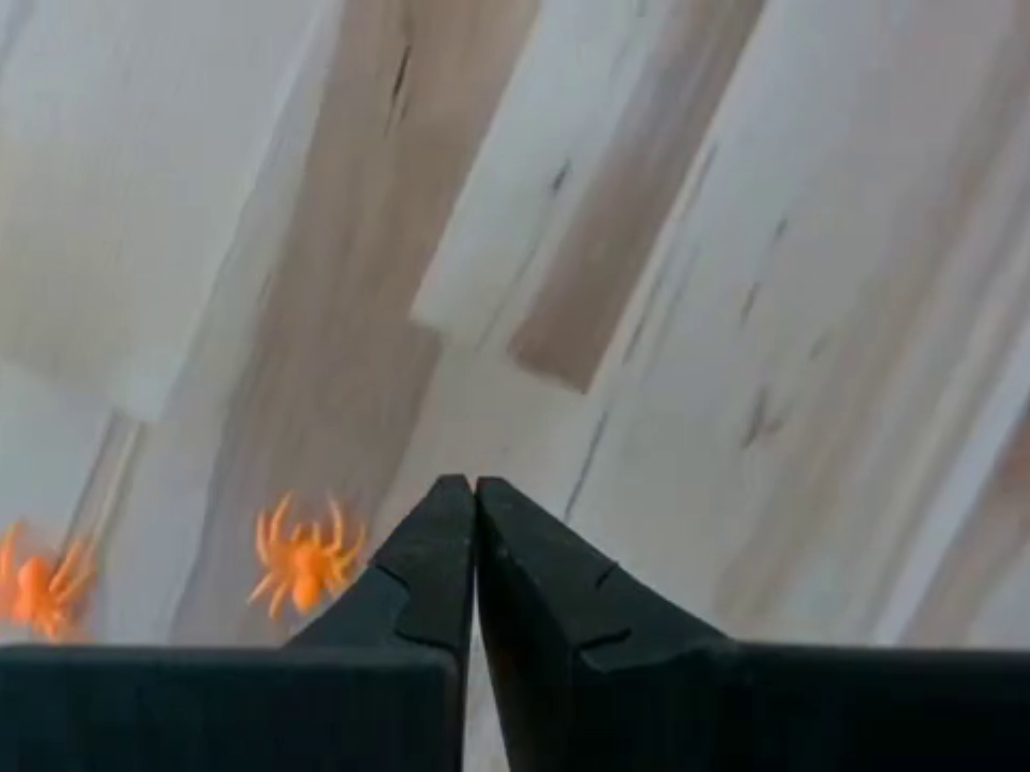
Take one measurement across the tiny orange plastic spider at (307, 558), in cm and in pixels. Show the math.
Actual size ≈ 2.2 cm
Edges: (258, 553), (351, 563)
Size in pixels = √((351 - 258)² + (563 - 553)²) = 94 px
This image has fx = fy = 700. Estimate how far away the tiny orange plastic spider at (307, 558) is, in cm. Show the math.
Depth = focal length × actual size / size in pixels = 700 × 2.2 / 94 = 16.4 cm
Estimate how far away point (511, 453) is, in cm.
15.8
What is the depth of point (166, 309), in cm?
16.1
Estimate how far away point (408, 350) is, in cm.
15.8
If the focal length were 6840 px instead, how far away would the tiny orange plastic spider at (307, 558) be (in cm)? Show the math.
Depth = focal length × actual size / size in pixels = 6840 × 2.2 / 94 = 160.1 cm
